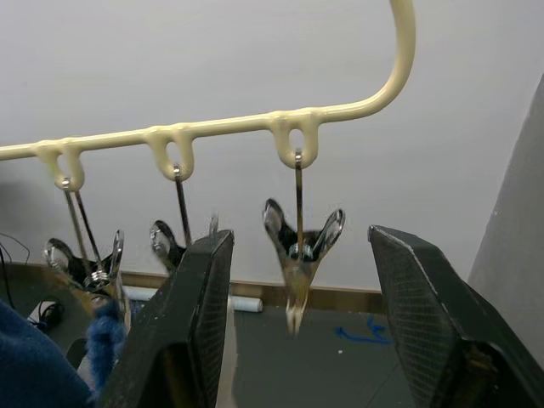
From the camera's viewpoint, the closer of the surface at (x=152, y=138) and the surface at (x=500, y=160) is the surface at (x=152, y=138).
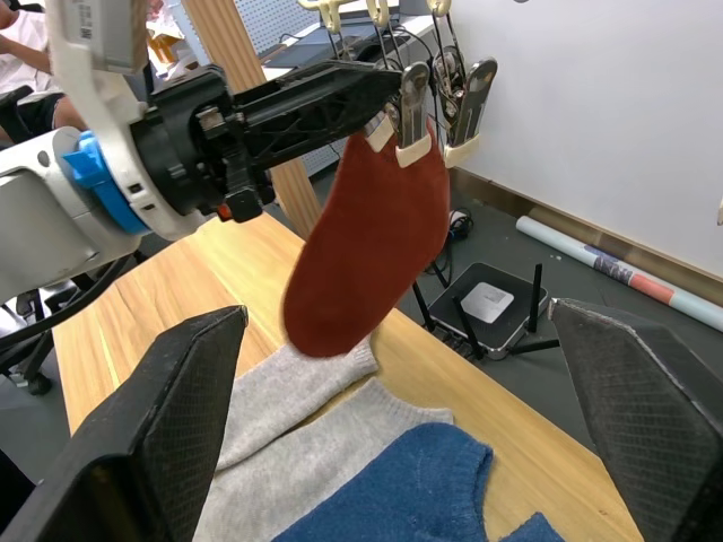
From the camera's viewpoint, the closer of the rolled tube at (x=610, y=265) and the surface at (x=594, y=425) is the surface at (x=594, y=425).
